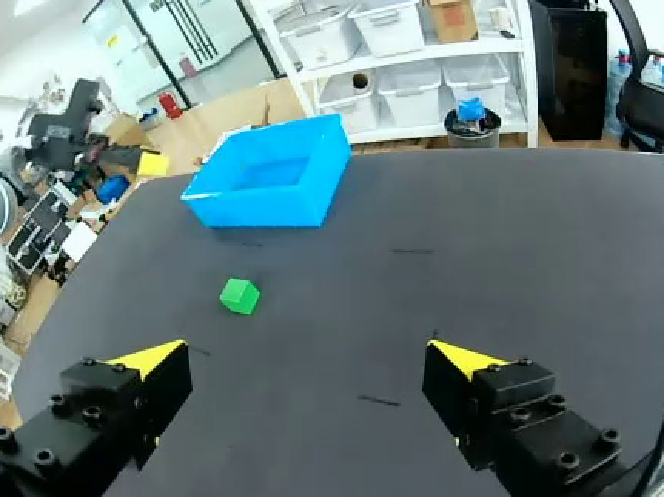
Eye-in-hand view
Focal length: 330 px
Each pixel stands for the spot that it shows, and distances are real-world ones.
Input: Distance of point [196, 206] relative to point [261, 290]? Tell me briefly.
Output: About 18.6 centimeters.
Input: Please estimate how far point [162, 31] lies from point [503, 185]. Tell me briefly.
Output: About 440.6 centimeters apart.
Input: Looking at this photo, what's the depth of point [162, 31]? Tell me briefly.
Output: 300.6 centimeters or so.
